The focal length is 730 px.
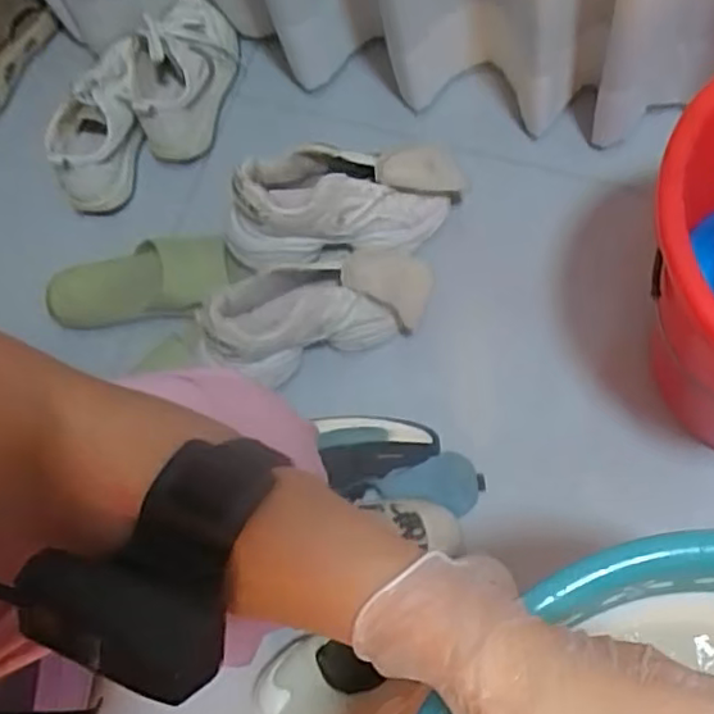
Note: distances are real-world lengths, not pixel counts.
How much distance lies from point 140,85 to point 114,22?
0.312ft

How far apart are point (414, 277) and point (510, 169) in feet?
0.806

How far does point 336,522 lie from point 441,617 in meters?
0.057

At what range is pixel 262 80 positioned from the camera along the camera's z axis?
3.189 ft

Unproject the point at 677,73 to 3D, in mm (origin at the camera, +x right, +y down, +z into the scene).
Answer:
(365, -315, 801)

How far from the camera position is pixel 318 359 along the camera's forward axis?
2.774 ft

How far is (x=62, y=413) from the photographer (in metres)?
0.292

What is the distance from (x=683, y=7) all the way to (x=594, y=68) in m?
0.139

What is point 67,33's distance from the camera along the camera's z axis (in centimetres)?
108.0

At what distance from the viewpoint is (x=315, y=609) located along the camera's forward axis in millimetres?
279

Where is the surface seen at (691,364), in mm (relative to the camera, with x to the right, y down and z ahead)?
(317, 7, 636)

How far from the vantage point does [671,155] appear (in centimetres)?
55.4

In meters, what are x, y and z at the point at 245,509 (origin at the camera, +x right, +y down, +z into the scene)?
(-0.038, 0.059, 0.285)

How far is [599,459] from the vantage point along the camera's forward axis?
80.6cm

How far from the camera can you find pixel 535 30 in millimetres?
867

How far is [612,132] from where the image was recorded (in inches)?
33.71
